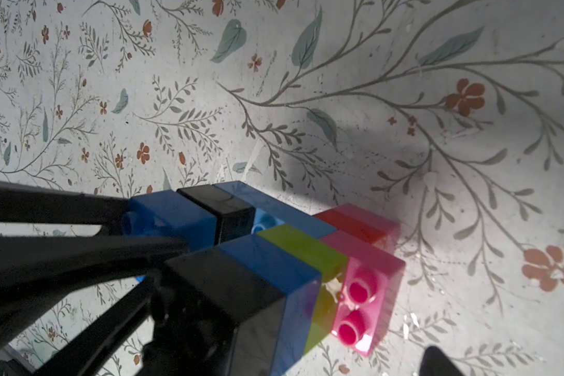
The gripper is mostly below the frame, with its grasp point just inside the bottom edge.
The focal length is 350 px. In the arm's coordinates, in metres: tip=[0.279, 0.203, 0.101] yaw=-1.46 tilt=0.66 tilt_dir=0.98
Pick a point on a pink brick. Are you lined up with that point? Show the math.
Pink brick: at (366, 291)
Where the gripper would land if lowered vertically: (356, 313)
Error right in the image ≈ 0.004 m
Error up in the image ≈ 0.009 m
Image right, in the arm's axes = (cos(yaw), sin(yaw)) = (cos(-1.46), sin(-1.46)) = (0.111, -0.994)
Image up, in the arm's axes = (-sin(yaw), cos(yaw)) = (0.994, 0.111)
Move = error right * image right + error up * image up = 0.004 * (0.111, -0.994) + 0.009 * (0.994, 0.111) = (0.009, -0.003) m
Target = tip + move = (0.279, 0.203) + (0.009, -0.003) = (0.288, 0.200) m
Length of the move = sqrt(0.009^2 + (-0.003)^2) = 0.009 m
Lined up (within 0.02 m)? 0.009 < 0.02, so yes
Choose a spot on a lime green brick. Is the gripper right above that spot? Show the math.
Lime green brick: at (306, 249)
Where the gripper would land if lowered vertically: (356, 313)
Error right in the image ≈ -0.015 m
Error up in the image ≈ 0.022 m
Image right, in the arm's axes = (cos(yaw), sin(yaw)) = (cos(-1.46), sin(-1.46)) = (0.111, -0.994)
Image up, in the arm's axes = (-sin(yaw), cos(yaw)) = (0.994, 0.111)
Move = error right * image right + error up * image up = -0.015 * (0.111, -0.994) + 0.022 * (0.994, 0.111) = (0.020, 0.017) m
Target = tip + move = (0.279, 0.203) + (0.020, 0.017) = (0.299, 0.220) m
Length of the move = sqrt(0.020^2 + 0.017^2) = 0.026 m
Lined up (within 0.02 m)? 0.026 >= 0.02, so no
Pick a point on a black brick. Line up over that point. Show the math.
Black brick: at (226, 291)
Where the gripper would land if lowered vertically: (356, 313)
Error right in the image ≈ -0.014 m
Error up in the image ≈ 0.022 m
Image right, in the arm's axes = (cos(yaw), sin(yaw)) = (cos(-1.46), sin(-1.46)) = (0.111, -0.994)
Image up, in the arm's axes = (-sin(yaw), cos(yaw)) = (0.994, 0.111)
Move = error right * image right + error up * image up = -0.014 * (0.111, -0.994) + 0.022 * (0.994, 0.111) = (0.020, 0.016) m
Target = tip + move = (0.279, 0.203) + (0.020, 0.016) = (0.299, 0.219) m
Length of the move = sqrt(0.020^2 + 0.016^2) = 0.026 m
Lined up already (within 0.02 m)? 0.026 >= 0.02, so no
